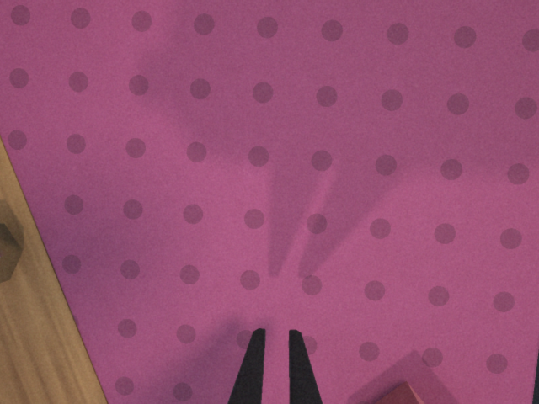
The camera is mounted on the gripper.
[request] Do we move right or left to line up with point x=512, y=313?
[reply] right
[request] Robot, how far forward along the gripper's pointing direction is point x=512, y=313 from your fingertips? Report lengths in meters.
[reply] about 0.016m
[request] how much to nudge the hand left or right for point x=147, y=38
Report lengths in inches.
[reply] 1.7in left
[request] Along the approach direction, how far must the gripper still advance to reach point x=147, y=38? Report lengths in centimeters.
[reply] about 4.5cm
